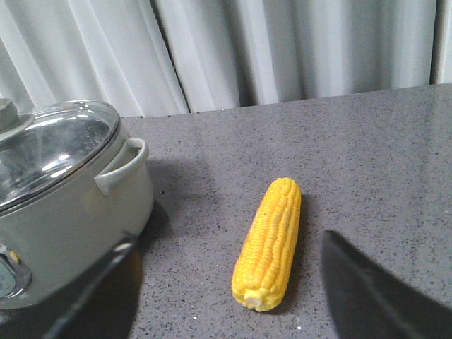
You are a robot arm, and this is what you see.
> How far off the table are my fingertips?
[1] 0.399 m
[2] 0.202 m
2
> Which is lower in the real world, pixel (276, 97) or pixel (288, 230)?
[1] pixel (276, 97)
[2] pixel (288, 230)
1
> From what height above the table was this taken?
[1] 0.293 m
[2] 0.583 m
1
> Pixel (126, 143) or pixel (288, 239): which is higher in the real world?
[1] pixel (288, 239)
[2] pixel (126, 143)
2
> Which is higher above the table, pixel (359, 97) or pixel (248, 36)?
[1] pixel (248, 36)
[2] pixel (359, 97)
1
